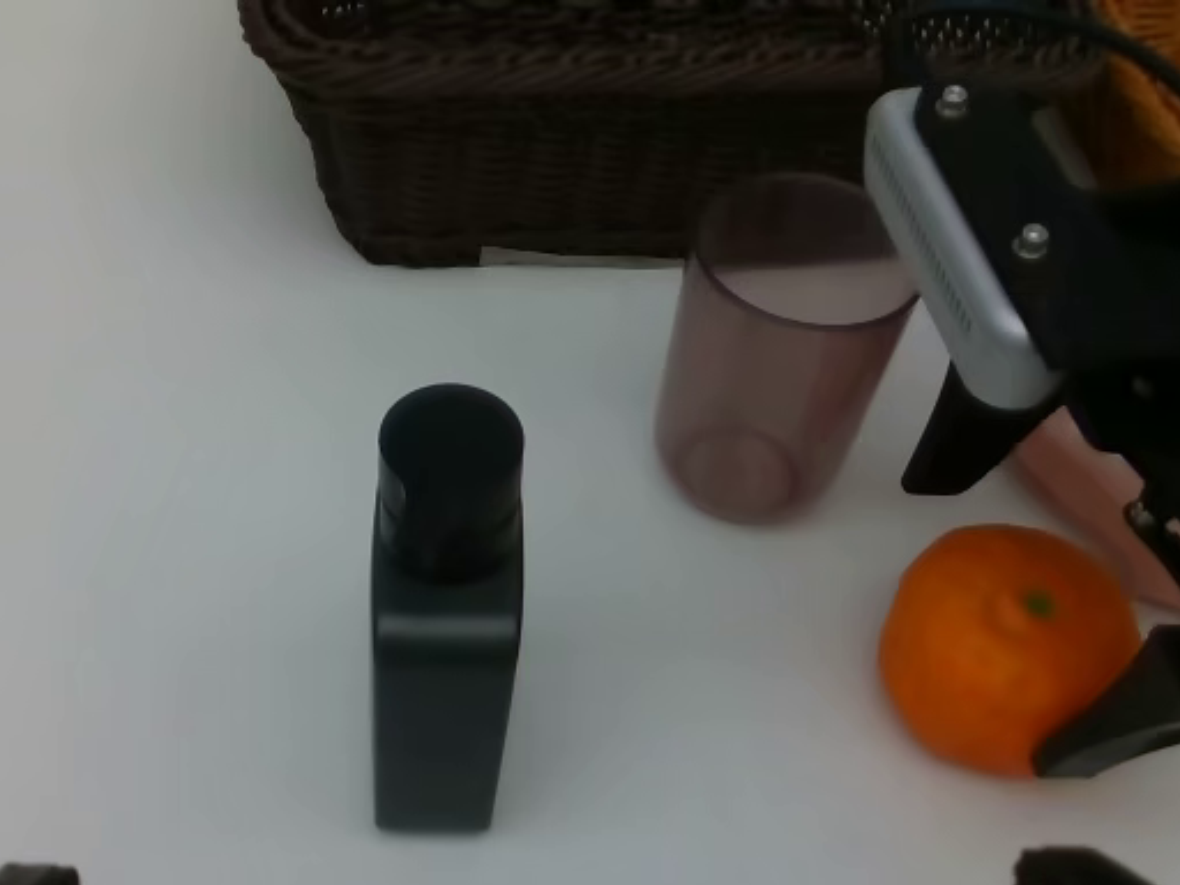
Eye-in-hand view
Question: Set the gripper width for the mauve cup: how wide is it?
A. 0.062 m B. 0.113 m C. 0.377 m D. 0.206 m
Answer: A

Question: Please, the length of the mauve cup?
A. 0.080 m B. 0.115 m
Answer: B

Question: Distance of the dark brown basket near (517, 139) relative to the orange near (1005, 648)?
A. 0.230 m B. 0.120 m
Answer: A

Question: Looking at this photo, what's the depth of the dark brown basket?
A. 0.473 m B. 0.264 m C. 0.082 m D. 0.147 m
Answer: A

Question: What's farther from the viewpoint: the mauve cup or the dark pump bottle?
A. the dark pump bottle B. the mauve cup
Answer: B

